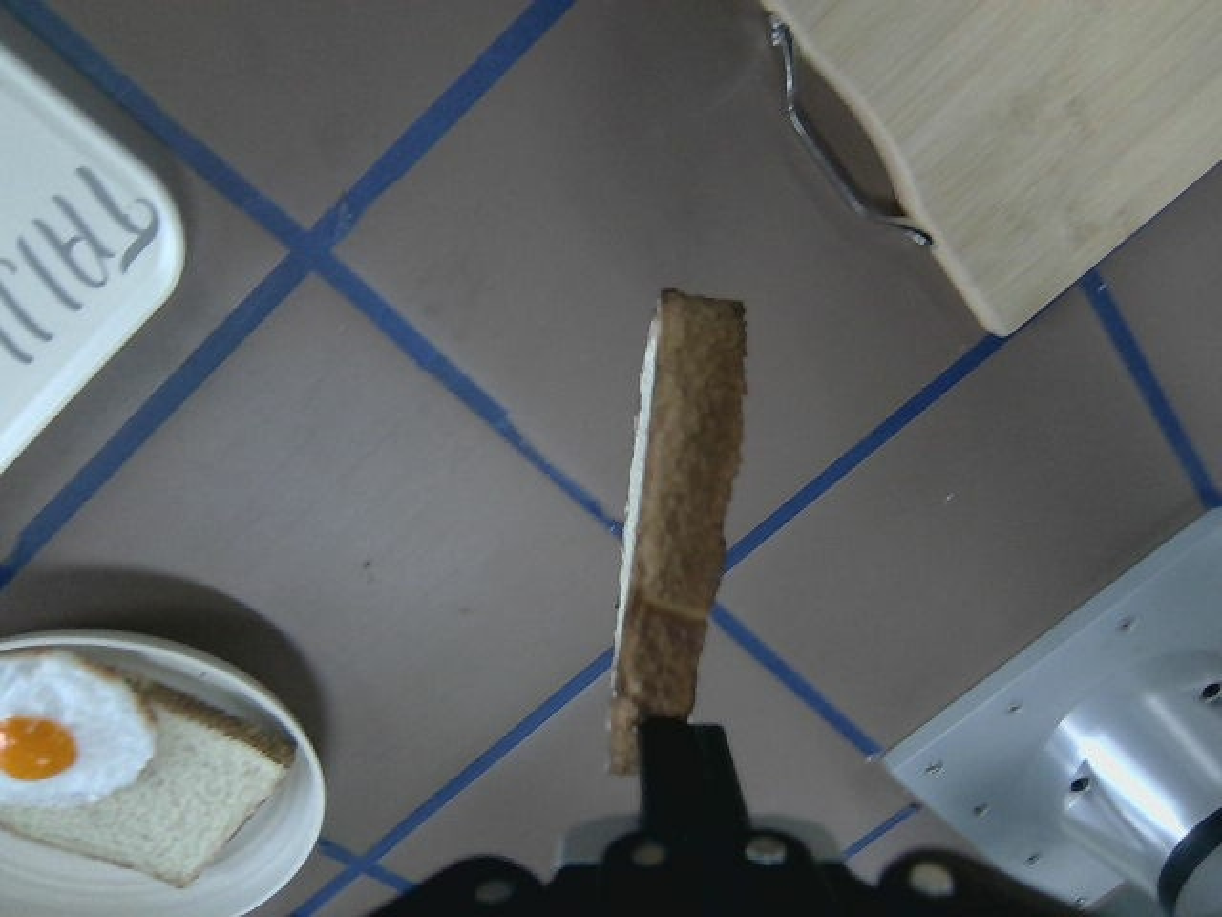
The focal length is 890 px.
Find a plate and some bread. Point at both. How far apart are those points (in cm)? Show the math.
Plate: at (44, 879), depth ≈ 44.0 cm
Bread: at (694, 373), depth ≈ 15.2 cm
Gap in the image plane ≈ 37.4 cm
Depth gap = 44.0 − 15.2 = 28.8 cm
Total distance = √(gap in the image plane² + depth gap²) = √(37.4² + 28.8²) = 47.2 cm
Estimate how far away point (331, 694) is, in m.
0.432
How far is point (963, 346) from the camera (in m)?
0.409
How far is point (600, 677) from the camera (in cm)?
46.1
